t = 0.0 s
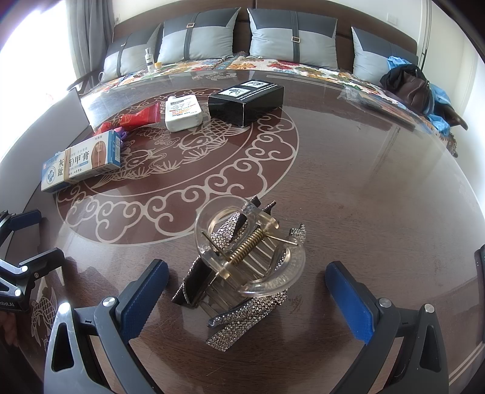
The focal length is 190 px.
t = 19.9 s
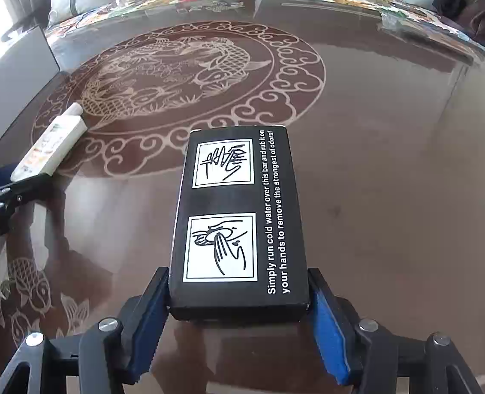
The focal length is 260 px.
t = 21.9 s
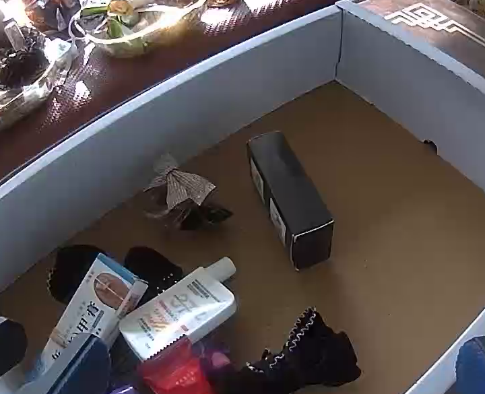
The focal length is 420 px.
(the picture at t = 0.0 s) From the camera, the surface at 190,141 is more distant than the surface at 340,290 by 11.0 centimetres.
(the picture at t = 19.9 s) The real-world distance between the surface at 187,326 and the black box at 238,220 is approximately 6.2 centimetres.
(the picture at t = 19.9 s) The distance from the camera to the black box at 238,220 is 11.1 centimetres.
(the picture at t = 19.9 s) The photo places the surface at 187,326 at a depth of 12.0 centimetres.
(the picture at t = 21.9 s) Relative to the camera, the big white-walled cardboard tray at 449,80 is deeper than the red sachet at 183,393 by 8.0 centimetres.
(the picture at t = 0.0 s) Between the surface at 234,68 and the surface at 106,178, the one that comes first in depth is the surface at 106,178.
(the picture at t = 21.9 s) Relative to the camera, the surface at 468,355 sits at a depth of 9.3 centimetres.
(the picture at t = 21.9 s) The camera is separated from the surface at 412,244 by 33.2 centimetres.
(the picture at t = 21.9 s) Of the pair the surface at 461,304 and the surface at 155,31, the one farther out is the surface at 155,31.
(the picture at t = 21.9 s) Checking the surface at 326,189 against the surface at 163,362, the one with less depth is the surface at 163,362.
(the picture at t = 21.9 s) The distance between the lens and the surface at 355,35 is 39.8 centimetres.
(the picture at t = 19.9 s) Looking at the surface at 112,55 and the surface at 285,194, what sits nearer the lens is the surface at 285,194.
